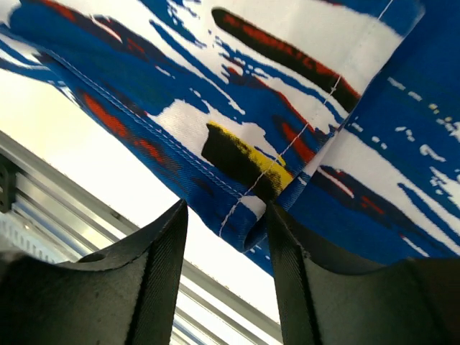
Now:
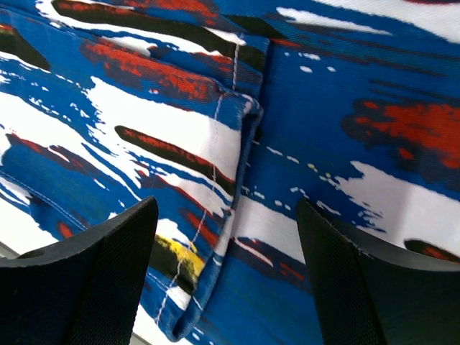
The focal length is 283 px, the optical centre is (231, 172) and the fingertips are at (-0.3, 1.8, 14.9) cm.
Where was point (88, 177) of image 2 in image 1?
[148, 63]
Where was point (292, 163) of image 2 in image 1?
[411, 100]
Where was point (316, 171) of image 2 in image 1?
[436, 113]
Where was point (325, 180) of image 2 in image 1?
[442, 123]
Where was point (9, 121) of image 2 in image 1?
out of view
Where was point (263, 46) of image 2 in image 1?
out of view
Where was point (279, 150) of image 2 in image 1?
[404, 84]
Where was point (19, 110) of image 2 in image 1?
out of view
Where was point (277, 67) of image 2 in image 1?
out of view
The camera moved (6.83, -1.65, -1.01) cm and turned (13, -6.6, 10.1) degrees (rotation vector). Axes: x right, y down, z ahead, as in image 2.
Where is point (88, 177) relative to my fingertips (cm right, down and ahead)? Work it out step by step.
In image 1: (148, 63)
Lens distortion: small
With the camera's turn undone = (148, 63) rotated by (-13, 6.6, -10.1) degrees = (175, 146)
Parallax in x = 175 - 88 = 87 px
Pixels from centre = 175 - 231 = -56 px
Depth = (focal length * move right - pixels from centre * move ahead) / parallax = (283 * 6.83 - (-56) * (-1.01)) / 87 = (1932.89 - 56.56) / 87 = 1876.33 / 87 = 21.6 cm
Right of the camera = (x - centre x) * depth / focal length = (88 - 231) * 21.6 / 283 = -10.9 cm
Down from the camera = (y - centre y) * depth / focal length = (177 - 172) * 21.6 / 283 = 0.4 cm
Offset = (right, down, depth) - fingertips = (-10.9, 0.4, 21.6) - (-0.3, 1.8, 14.9) = (-10.6, -1.4, 6.7) cm
Between the fingers? no
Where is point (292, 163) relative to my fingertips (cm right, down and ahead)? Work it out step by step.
In image 1: (411, 100)
Lens distortion: small
With the camera's turn undone = (411, 100) rotated by (-13, 6.6, -10.1) degrees = (440, 128)
Parallax in x = 440 - 292 = 148 px
Pixels from centre = 440 - 231 = 209 px
Depth = (focal length * move right - pixels from centre * move ahead) / parallax = (283 * 6.83 - 209 * (-1.01)) / 148 = (1932.89 - (-211.09)) / 148 = 2143.98 / 148 = 14.5 cm
Right of the camera = (x - centre x) * depth / focal length = (292 - 231) * 14.5 / 283 = 3.1 cm
Down from the camera = (y - centre y) * depth / focal length = (163 - 172) * 14.5 / 283 = -0.5 cm
Offset = (right, down, depth) - fingertips = (3.1, -0.5, 14.5) - (-0.3, 1.8, 14.9) = (3.4, -2.3, -0.4) cm
Between the fingers? maybe
